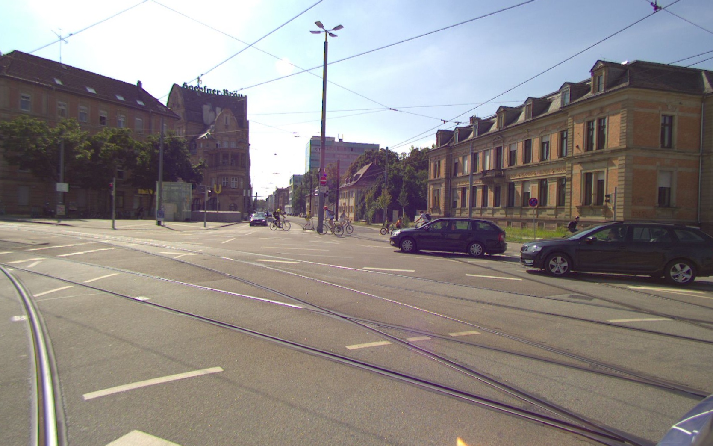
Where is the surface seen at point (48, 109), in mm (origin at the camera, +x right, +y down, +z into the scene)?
(-38390, -13620, 51595)

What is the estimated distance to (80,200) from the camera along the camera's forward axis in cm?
5554

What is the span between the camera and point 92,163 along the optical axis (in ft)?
167

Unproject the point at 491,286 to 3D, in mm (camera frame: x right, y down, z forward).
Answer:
(2813, 1271, 8971)

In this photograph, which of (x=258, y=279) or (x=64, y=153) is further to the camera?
(x=64, y=153)

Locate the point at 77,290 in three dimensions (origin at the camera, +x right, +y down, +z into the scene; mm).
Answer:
(-4842, 1129, 7256)

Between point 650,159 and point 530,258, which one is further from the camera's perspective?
point 650,159

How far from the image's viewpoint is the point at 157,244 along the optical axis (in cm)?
1686

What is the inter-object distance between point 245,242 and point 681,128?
33102 mm

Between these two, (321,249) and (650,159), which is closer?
(321,249)

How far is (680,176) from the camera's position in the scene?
32345 mm

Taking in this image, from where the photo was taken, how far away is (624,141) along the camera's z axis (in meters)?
31.6

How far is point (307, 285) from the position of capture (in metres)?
8.43

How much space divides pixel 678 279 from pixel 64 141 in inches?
1998

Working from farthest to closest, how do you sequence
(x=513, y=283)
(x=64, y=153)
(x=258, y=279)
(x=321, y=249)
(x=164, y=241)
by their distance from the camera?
(x=64, y=153) → (x=164, y=241) → (x=321, y=249) → (x=513, y=283) → (x=258, y=279)

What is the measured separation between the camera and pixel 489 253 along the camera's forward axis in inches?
671

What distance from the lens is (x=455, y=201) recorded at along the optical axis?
2344 inches

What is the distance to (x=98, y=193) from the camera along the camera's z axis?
5739cm

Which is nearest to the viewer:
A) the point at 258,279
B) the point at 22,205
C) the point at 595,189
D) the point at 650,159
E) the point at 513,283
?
the point at 258,279

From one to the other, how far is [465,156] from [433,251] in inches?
1656

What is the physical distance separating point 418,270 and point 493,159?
42146 millimetres

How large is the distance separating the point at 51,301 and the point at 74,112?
2349 inches

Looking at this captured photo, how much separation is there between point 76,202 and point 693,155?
6633 centimetres
